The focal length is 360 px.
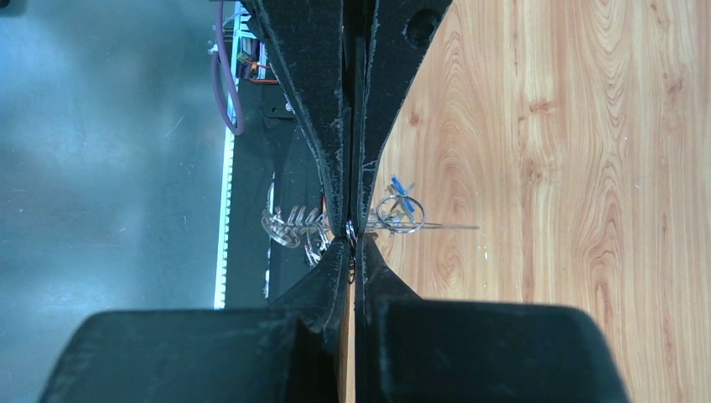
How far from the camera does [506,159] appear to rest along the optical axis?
468mm

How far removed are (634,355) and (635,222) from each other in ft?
0.549

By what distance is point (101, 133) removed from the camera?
47.5 cm

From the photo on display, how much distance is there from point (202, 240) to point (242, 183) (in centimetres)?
9.0

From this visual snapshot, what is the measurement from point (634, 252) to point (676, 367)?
0.484 ft

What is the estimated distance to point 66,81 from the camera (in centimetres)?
48.2

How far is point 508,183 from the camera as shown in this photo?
466 millimetres

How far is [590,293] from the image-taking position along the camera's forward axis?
45.3 cm

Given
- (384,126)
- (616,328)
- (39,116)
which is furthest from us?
(39,116)

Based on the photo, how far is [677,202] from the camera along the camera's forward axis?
0.461 meters

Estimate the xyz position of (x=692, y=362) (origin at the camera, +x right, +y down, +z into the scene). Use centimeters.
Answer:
(42.3, 20.2, 44.5)

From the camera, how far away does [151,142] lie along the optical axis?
47.3cm

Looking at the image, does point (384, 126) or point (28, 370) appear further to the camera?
point (28, 370)

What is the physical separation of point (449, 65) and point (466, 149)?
0.116m

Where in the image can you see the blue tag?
(401, 189)

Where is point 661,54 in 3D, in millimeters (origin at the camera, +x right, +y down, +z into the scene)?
(414, -193, 477)

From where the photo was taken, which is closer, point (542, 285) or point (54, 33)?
point (542, 285)

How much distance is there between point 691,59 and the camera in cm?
47.6
